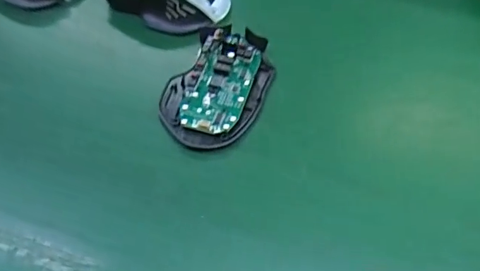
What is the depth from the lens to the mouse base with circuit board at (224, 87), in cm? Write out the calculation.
Edges: (254, 33), (183, 145)
True span across the view ≈ 10.3 cm
Span in the image = √((254 − 183)² + (145 − 33)²) = 133 px
Focal length ≈ 450 px
Distance = focal length × true span / span in the image = 450 × 10.3 / 133 = 34.8 cm
